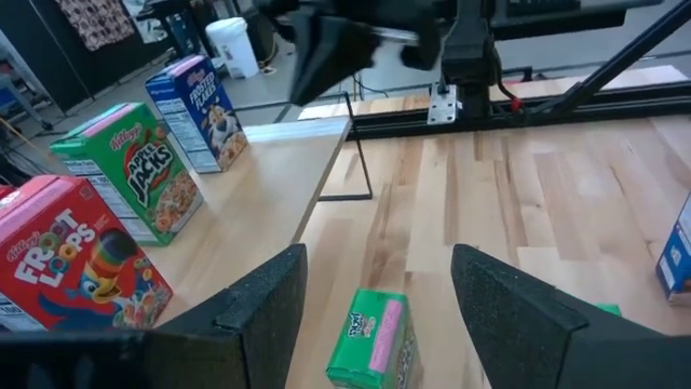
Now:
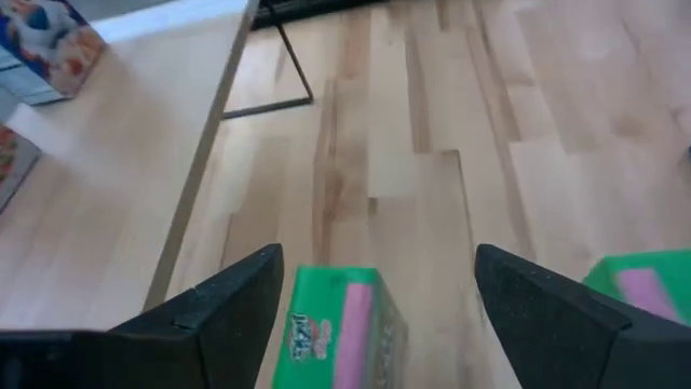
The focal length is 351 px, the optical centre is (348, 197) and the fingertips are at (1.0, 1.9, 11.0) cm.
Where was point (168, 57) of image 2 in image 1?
[289, 156]
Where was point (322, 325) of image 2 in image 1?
[370, 319]
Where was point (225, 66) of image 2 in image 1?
[327, 162]
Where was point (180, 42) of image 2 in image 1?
[298, 148]
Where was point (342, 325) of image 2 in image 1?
[382, 321]
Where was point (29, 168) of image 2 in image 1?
[196, 209]
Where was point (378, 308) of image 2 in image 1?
[404, 321]
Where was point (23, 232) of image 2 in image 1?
[189, 248]
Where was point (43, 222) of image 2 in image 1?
[204, 242]
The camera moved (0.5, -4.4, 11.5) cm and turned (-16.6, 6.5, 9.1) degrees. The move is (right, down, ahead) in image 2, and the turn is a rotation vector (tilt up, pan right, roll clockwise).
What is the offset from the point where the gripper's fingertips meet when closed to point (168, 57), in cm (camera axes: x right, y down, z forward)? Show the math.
In image 1: (289, 156)
Lens distortion: small
Without the rotation = (289, 156) rotated by (16.6, -6.5, -9.1) degrees = (226, 58)
Disparity in x = 226 - 168 = 58 px
Pixels from centre = 226 - 348 = -122 px
Depth = (focal length × move right - pixels from centre × move ahead) / disparity = (351 × 0.5 - (-122) × 11.5) / 58 = (175.5 - (-1403)) / 58 = 1578.5 / 58 = 27.2 cm
Right of the camera ≈ -14.1 cm
Down from the camera ≈ -11.0 cm
From the fingertips = (right, down, depth) - fingertips = (-14.1, -11.0, 27.2) - (1.0, 1.9, 11.0) = (-15.1, -12.9, 16.2) cm
Between the fingers? no
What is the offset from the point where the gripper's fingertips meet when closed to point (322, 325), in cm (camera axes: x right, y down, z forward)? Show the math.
In image 1: (370, 319)
Lens distortion: small
Without the rotation = (370, 319) rotated by (16.6, -6.5, -9.1) degrees = (340, 211)
Disparity in y = 211 - 325 = -114 px
Pixels from centre = 211 - 197 = 14 px
Depth = (focal length × move down - pixels from centre × move ahead) / disparity = (351 × (-4.4) - 14 × 11.5) / (-114) = (-1544.4 - 161) / (-114) = -1705.4 / (-114) = 15.0 cm
Right of the camera = (x - centre x) × depth / focal length = (322 - 348) × 15.0 / 351 = -1.1 cm
Down from the camera = (y - centre y) × depth / focal length = (325 - 197) × 15.0 / 351 = 5.5 cm
From the fingertips = (right, down, depth) - fingertips = (-1.1, 5.5, 15.0) - (1.0, 1.9, 11.0) = (-2.1, 3.6, 4.0) cm
Between the fingers? no
